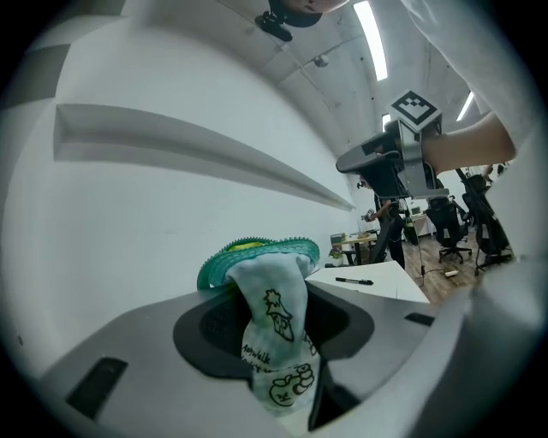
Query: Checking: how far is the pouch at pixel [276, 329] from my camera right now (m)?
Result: ~0.077 meters
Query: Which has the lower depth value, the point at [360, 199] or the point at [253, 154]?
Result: the point at [253, 154]
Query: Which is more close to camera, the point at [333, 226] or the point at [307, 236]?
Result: the point at [307, 236]
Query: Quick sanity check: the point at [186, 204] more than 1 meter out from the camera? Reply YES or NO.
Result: NO
